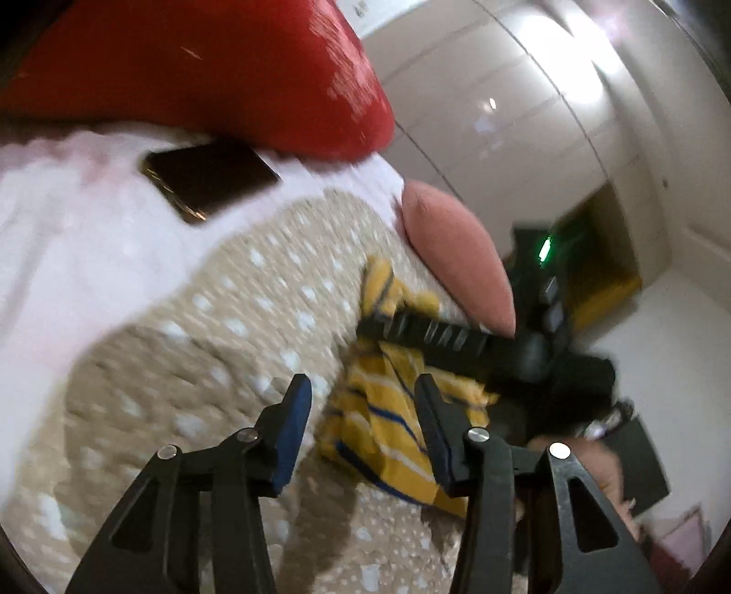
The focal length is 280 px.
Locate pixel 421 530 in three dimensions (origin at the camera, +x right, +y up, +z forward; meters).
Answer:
(0.041, -0.159, 0.149)

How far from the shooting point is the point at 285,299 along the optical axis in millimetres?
190

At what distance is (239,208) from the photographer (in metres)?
0.21

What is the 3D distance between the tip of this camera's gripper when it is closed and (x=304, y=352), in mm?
59

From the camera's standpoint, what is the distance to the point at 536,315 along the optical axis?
131 mm

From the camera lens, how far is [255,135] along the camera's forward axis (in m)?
0.25

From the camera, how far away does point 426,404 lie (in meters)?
0.10

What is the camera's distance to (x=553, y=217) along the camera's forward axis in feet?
6.26

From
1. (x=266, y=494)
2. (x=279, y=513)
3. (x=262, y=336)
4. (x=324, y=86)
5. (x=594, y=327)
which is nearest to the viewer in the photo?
(x=266, y=494)

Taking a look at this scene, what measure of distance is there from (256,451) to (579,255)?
3945mm

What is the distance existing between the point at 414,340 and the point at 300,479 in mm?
101

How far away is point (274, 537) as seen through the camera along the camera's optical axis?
0.276ft

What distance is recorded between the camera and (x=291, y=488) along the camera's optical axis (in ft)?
0.35

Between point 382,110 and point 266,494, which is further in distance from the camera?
point 382,110

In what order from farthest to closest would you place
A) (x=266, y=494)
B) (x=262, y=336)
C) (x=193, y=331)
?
(x=262, y=336) > (x=193, y=331) > (x=266, y=494)

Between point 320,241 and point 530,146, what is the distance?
2.30m

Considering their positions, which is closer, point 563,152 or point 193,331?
point 193,331

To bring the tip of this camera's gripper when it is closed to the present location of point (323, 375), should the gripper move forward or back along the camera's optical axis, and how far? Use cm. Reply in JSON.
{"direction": "forward", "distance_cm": 4.7}

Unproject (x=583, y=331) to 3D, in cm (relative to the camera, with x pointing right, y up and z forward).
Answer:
(228.2, -26.1, 225.3)

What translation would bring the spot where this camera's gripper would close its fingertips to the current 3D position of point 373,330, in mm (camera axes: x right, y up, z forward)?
(7, 18, 68)

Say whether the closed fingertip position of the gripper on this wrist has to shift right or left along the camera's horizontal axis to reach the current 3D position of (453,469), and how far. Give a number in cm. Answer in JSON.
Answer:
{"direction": "right", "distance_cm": 2.5}

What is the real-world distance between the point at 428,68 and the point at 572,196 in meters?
1.58

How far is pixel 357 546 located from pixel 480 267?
58.6 cm

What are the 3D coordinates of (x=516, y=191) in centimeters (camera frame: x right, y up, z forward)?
(122.8, 92.5, 188.6)

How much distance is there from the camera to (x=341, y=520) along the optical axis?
4.50 inches

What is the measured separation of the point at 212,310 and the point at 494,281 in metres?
0.61

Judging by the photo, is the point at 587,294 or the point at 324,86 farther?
the point at 587,294
